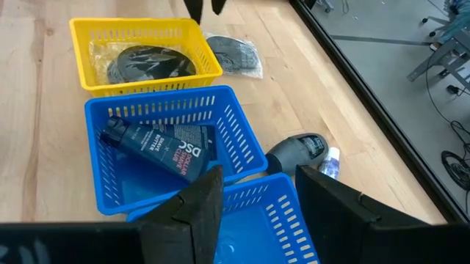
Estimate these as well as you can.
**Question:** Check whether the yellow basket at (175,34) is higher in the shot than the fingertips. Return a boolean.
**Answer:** True.

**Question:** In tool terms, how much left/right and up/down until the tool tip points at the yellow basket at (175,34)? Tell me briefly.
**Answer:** 9.8cm left and 7.0cm up.

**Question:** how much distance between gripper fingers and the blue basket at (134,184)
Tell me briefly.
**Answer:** 18.0cm, roughly.

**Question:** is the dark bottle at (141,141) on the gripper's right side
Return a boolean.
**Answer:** False

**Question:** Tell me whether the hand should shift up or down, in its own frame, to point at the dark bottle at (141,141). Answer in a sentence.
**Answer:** Move down.

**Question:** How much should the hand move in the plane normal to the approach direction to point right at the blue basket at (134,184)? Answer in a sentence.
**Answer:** You'd move 11.5cm left and 7.9cm down.

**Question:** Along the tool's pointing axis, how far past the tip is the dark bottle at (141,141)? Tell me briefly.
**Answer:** The dark bottle at (141,141): 10.6cm.

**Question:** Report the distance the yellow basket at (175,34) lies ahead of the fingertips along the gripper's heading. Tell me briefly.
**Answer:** Approx. 27.2cm.

